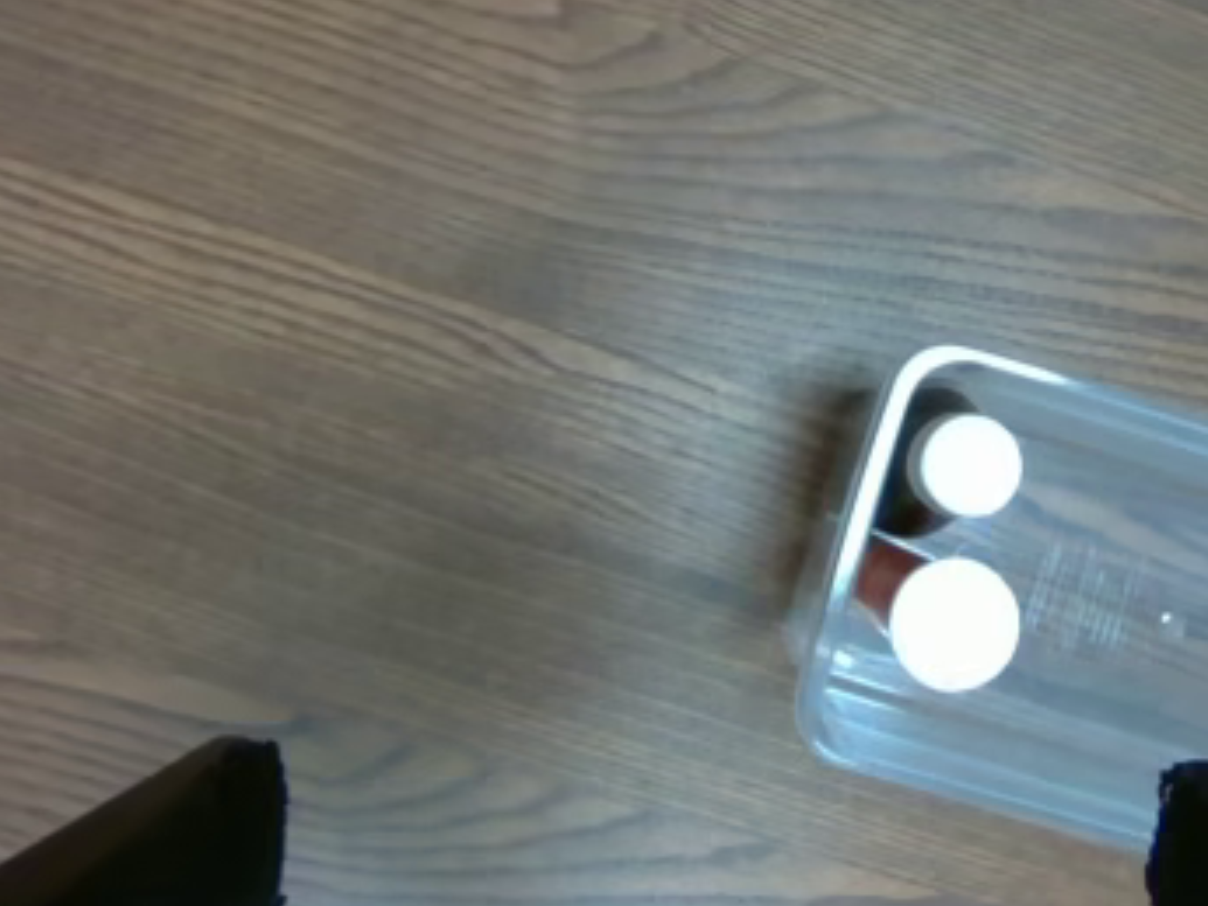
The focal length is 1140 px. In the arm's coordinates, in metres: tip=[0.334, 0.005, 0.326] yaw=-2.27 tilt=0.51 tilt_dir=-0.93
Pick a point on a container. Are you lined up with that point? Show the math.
Container: at (1181, 533)
Going straight down, the gripper lands at: (605, 527)
Gap right in the picture: about 0.228 m
Gap up in the picture: about -0.003 m
Picture right, in the arm's axes = (cos(yaw), sin(yaw)) = (cos(-2.27), sin(-2.27)) = (-0.644, -0.765)
Picture up, in the arm's axes = (-sin(yaw), cos(yaw)) = (0.765, -0.644)
Move = gap right * picture right + gap up * picture up = 0.228 * (-0.644, -0.765) + (-0.003) * (0.765, -0.644) = (-0.149, -0.172) m
Target = tip + move = (0.334, 0.005) + (-0.149, -0.172) = (0.185, -0.167) m
Distance to move = sqrt((-0.149)^2 + (-0.172)^2) = 0.228 m
Lined up (within 0.02 m)? 0.228 >= 0.02, so no
